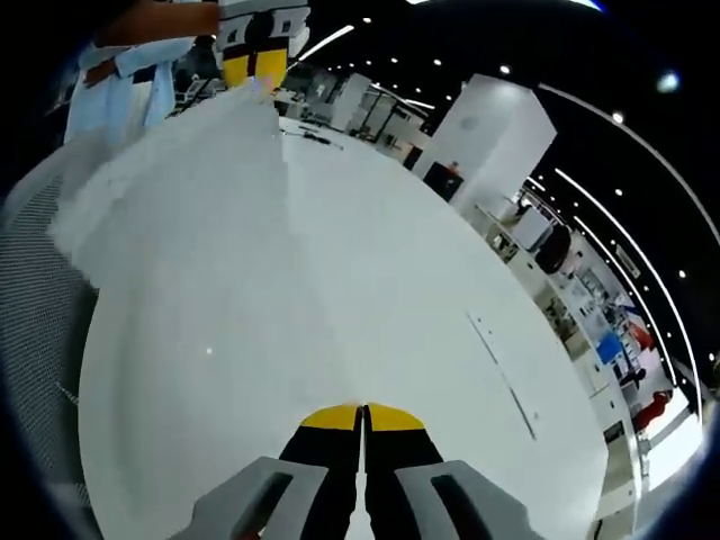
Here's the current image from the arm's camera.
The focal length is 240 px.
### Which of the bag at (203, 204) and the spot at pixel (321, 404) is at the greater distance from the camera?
The bag at (203, 204)

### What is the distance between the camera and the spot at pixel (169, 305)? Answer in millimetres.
~184 mm

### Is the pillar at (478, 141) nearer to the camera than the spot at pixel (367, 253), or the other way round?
The spot at pixel (367, 253)

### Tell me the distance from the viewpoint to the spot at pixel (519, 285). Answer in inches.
~32.6 in

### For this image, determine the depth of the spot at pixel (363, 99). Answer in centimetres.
~480.4 cm

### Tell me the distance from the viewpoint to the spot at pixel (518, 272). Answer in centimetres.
~223.0 cm

